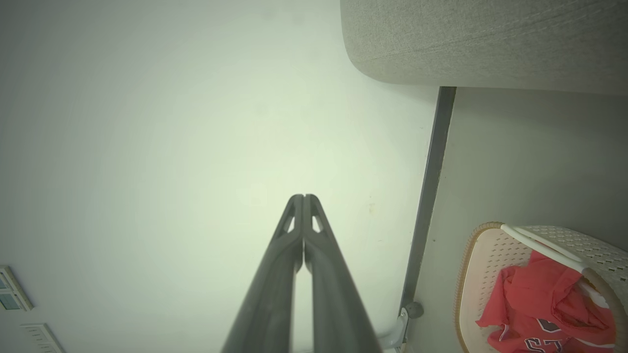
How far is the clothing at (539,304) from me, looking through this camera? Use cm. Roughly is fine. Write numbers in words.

thirty-five centimetres

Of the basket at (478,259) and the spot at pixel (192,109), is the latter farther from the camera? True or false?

true

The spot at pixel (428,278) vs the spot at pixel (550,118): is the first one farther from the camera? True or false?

true

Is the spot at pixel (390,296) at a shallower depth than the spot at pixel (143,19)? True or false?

false

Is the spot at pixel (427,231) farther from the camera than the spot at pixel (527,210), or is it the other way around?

the spot at pixel (427,231)

